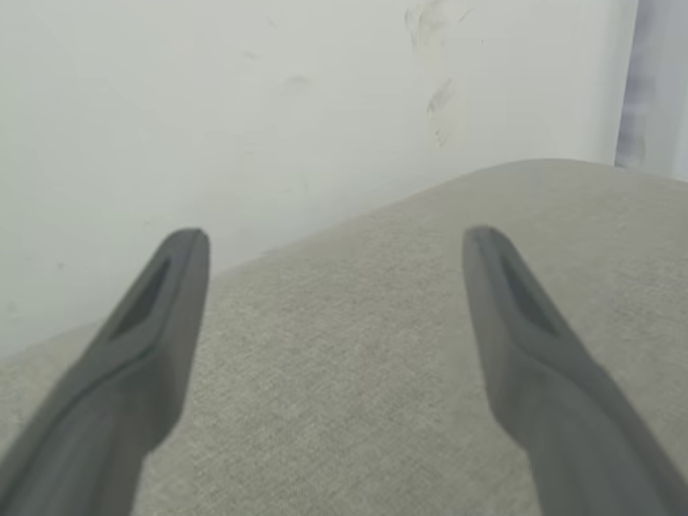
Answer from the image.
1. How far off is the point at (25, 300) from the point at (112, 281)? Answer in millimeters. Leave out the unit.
64
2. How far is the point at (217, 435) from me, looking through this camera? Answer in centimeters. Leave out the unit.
24.5
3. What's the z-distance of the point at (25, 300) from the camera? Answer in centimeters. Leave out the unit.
46.3
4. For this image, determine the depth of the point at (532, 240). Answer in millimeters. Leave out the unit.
402
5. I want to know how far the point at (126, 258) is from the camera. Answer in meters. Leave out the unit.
0.509
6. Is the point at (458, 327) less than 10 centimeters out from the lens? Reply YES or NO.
NO
